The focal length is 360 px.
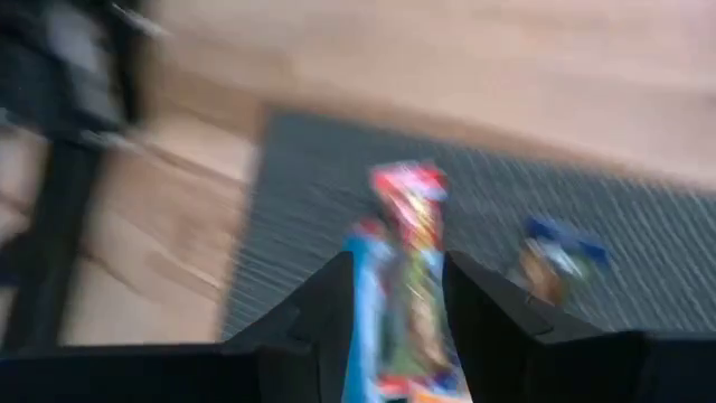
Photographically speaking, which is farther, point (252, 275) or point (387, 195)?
point (252, 275)

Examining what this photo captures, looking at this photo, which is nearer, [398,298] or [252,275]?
[398,298]

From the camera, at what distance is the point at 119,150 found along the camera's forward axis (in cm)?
34.0

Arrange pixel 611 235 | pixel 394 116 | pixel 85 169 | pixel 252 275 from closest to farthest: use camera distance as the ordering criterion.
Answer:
pixel 611 235
pixel 394 116
pixel 252 275
pixel 85 169

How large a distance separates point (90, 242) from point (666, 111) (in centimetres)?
46.9

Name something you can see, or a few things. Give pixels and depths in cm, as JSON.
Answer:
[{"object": "red bar", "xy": [408, 224], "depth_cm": 22.4}]

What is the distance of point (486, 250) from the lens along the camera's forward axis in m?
0.216

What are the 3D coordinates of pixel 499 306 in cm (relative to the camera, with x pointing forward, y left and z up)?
(6.9, -2.6, -2.0)

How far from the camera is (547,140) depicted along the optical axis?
0.205 meters

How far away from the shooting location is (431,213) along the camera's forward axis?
8.74 inches

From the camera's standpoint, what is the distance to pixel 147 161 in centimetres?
32.5

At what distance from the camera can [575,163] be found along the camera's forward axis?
0.199 meters

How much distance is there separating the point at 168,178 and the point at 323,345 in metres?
0.305

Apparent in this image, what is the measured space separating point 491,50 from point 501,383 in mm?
201

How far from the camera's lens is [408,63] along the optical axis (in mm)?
236

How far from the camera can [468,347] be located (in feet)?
0.273

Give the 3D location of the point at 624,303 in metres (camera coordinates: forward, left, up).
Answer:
(0.189, -0.138, -0.054)

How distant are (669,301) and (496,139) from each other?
122 millimetres
